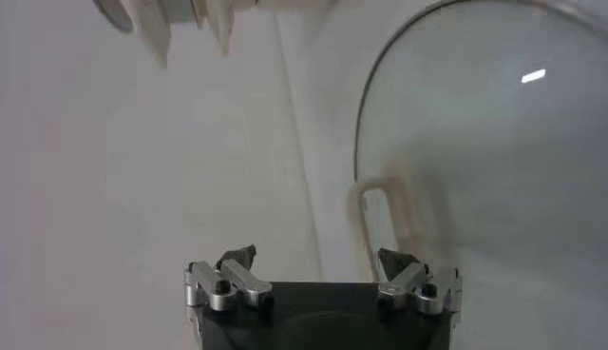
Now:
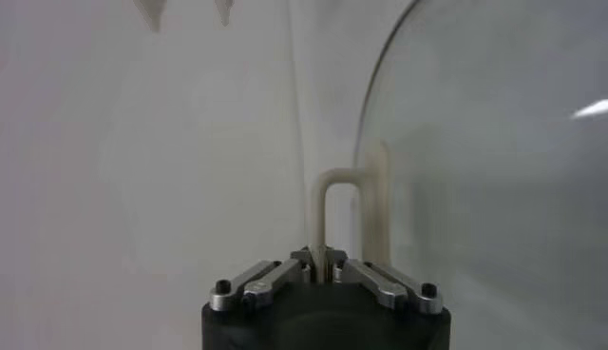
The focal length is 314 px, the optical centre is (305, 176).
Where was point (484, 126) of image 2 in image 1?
[474, 128]
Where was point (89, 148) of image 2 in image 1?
[91, 180]
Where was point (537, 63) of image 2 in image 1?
[515, 69]
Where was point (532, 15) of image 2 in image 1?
[506, 26]
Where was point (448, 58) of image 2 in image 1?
[434, 67]
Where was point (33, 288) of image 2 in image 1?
[49, 324]
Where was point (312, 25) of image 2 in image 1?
[297, 38]
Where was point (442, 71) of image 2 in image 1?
[429, 79]
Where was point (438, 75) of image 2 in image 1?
[426, 83]
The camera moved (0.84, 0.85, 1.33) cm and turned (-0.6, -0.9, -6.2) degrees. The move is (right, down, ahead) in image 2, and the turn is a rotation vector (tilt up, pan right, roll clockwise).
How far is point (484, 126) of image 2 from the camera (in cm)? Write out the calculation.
In image 1: (474, 128)
Lens distortion: small
Without the rotation = (474, 128) rotated by (0.6, 0.9, 6.2) degrees = (485, 143)
Parallax in y = 143 - 126 = 17 px
Pixels from centre = 143 - 176 = -33 px
Depth = (focal length · move down - pixels from centre · move ahead) / parallax = (314 · 0.85 - (-33) · 1.33) / 17 = (266.9 - (-43.89)) / 17 = 310.79 / 17 = 18.3 cm
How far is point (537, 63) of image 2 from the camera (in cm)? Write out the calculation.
In image 1: (515, 69)
Lens distortion: small
Without the rotation = (515, 69) rotated by (0.6, 0.9, 6.2) degrees = (534, 88)
Parallax in y = 88 - 63 = 25 px
Pixels from centre = 88 - 176 = -88 px
Depth = (focal length · move down - pixels from centre · move ahead) / parallax = (314 · 0.85 - (-88) · 1.33) / 25 = (266.9 - (-117.04)) / 25 = 383.94 / 25 = 15.4 cm
